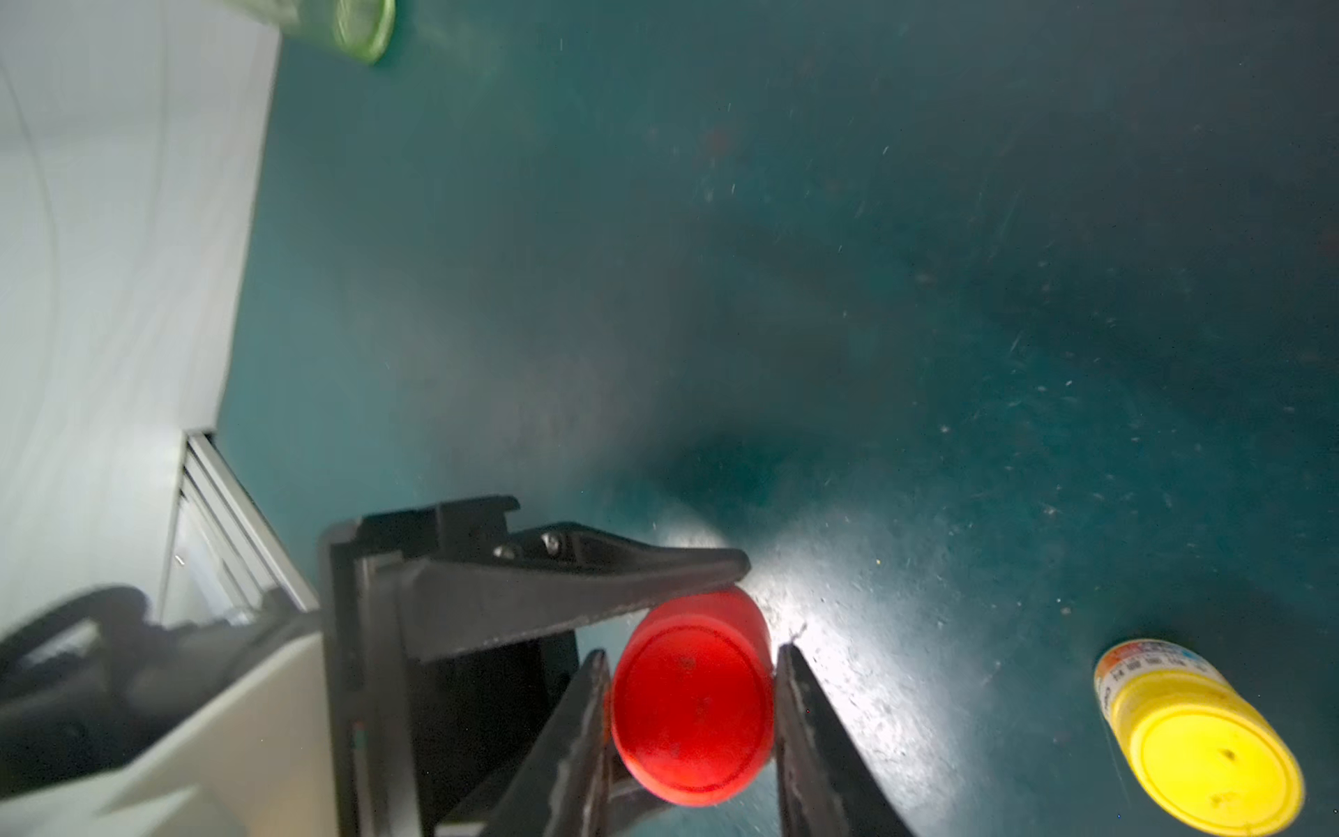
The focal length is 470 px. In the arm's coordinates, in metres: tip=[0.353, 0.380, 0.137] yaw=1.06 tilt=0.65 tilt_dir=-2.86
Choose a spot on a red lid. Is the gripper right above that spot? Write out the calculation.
Red lid: at (694, 664)
Where the gripper would land: (683, 677)
Gap right in the picture ≈ 0.003 m
Gap up in the picture ≈ 0.004 m
Picture right, in the arm's axes = (cos(yaw), sin(yaw)) = (cos(1.06), sin(1.06)) = (0.489, 0.872)
Picture up, in the arm's axes = (-sin(yaw), cos(yaw)) = (-0.872, 0.489)
Move = gap right × picture right + gap up × picture up = 0.003 × (0.489, 0.872) + 0.004 × (-0.872, 0.489) = (-0.002, 0.005) m
Target = tip + move = (0.353, 0.380) + (-0.002, 0.005) = (0.351, 0.385) m
Length of the move = √((-0.002)² + 0.005²) = 0.005 m
Lined up (within 0.02 m)? 0.005 < 0.02, so yes
